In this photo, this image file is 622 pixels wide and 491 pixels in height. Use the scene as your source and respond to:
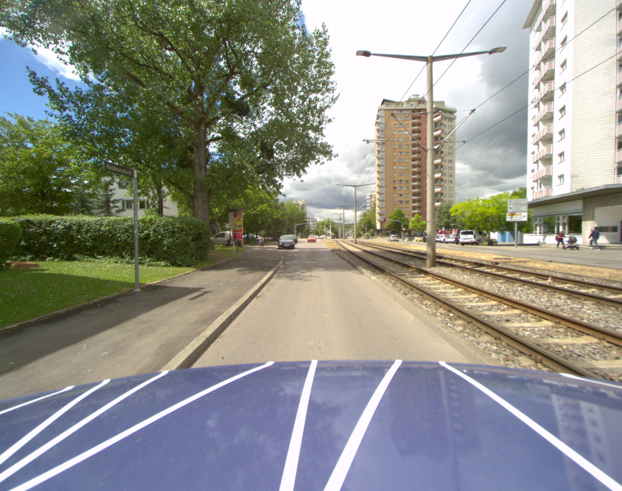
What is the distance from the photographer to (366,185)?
40288 mm

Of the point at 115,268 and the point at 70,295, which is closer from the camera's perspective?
the point at 70,295

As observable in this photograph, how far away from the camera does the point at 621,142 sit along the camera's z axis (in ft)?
85.2

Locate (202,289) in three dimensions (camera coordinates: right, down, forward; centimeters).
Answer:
(-305, 124, 709)

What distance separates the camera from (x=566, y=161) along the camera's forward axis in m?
28.7

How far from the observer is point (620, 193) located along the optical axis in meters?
18.3

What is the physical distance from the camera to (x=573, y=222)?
2801cm

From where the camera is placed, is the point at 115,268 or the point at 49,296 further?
the point at 115,268

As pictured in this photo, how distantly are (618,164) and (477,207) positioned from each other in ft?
46.0

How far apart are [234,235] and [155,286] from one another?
1968 centimetres

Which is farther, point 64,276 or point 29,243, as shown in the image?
point 29,243

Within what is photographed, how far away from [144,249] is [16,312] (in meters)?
5.16

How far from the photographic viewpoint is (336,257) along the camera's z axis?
1710 cm

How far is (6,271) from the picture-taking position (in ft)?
25.6

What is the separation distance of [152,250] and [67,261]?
146 inches

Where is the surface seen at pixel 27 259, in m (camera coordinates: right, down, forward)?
(-11.61, 0.57, 10.41)

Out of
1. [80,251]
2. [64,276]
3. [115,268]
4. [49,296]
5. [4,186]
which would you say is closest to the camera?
[49,296]

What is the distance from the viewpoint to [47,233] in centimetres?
1000

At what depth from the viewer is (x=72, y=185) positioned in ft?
78.7

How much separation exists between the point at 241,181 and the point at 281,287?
39.0 ft

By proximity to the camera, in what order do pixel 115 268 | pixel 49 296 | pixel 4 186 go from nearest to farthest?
pixel 49 296 < pixel 115 268 < pixel 4 186

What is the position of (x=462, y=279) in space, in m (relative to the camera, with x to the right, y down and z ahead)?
(5.75, 1.27, 9.37)

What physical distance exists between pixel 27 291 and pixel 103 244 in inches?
167
